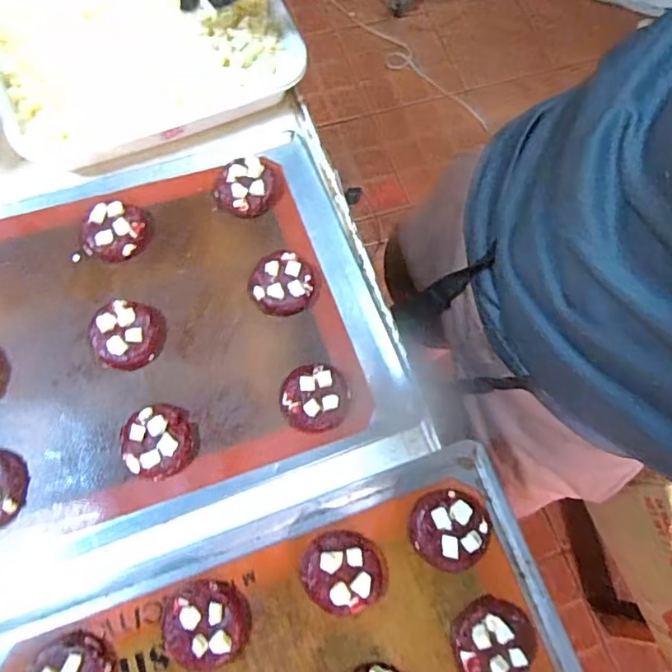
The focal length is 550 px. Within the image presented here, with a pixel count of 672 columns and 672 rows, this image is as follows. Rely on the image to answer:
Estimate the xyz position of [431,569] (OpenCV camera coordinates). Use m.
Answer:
(0.080, 0.199, 0.493)

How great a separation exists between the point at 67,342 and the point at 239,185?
0.731 feet

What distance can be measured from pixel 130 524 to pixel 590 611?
1191 millimetres

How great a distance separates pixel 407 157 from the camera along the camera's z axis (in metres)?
1.528

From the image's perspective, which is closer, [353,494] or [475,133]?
[353,494]

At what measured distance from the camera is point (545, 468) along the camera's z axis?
0.596 m

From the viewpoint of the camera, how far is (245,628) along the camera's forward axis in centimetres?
44.7

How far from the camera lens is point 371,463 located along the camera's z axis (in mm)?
508

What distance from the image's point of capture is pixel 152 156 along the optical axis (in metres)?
0.546

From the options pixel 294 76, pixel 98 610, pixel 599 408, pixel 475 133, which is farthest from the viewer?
pixel 475 133

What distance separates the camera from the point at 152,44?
1.743 feet

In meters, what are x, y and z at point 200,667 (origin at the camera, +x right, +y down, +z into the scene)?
(-0.106, 0.255, 0.431)

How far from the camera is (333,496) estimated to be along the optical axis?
49.2cm

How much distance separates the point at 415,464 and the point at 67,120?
462 millimetres

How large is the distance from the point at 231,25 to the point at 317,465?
0.453 m

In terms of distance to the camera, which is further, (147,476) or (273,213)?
(273,213)

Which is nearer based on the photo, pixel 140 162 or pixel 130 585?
pixel 130 585

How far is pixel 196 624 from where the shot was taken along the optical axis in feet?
1.414

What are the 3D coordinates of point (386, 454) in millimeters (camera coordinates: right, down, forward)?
(44, 106, 512)

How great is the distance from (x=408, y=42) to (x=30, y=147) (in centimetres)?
148.6

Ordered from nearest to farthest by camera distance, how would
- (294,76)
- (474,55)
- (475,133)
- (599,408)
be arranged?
(599,408)
(294,76)
(475,133)
(474,55)

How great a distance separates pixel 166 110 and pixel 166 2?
15.2cm

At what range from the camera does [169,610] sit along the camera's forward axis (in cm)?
44.0
